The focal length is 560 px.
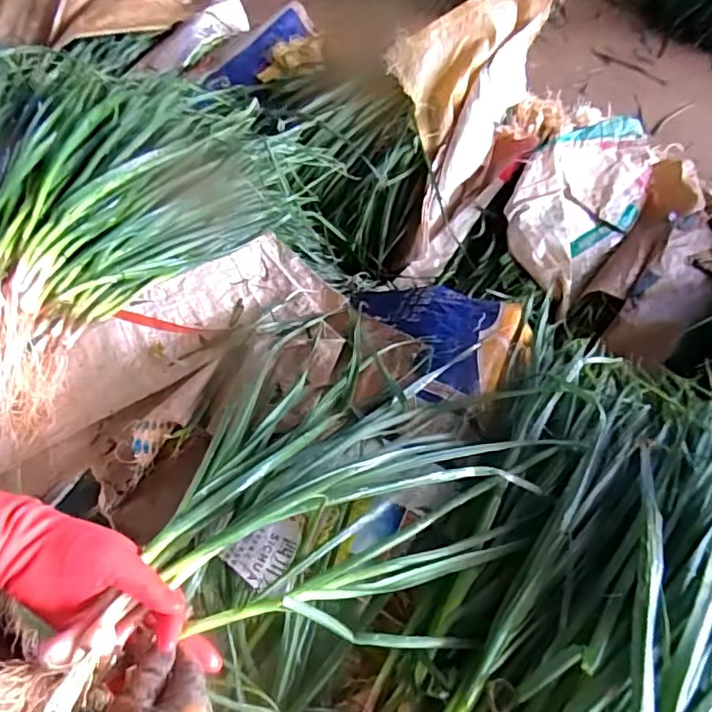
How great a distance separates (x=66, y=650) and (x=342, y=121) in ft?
3.257

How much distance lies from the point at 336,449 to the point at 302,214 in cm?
57.8

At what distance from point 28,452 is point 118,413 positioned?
112mm

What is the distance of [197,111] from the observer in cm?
89.3

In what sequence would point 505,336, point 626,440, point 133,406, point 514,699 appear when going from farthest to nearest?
point 505,336 → point 133,406 → point 626,440 → point 514,699

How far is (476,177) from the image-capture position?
1110 mm

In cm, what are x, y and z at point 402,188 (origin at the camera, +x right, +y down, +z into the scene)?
(8.1, -30.8, 108.7)

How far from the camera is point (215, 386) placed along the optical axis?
66.6cm

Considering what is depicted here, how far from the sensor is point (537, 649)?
455 millimetres

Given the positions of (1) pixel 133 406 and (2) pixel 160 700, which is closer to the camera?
(2) pixel 160 700

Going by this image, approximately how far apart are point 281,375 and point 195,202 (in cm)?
30.8

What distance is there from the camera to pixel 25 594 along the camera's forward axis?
34.4 cm

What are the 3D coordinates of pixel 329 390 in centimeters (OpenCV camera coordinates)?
(-3.3, 4.0, 63.6)

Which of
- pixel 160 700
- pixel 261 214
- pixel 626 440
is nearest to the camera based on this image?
pixel 160 700

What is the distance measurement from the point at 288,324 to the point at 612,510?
1.482 feet

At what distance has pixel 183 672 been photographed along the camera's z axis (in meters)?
0.343

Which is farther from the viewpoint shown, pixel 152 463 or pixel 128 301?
pixel 128 301

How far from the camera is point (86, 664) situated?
315 millimetres

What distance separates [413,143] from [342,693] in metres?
0.940

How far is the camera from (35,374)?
2.045 feet

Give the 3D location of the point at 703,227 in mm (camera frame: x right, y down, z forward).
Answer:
(617, -226, 1095)

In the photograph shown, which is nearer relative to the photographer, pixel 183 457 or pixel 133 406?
pixel 183 457

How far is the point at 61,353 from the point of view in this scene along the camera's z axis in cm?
65.4
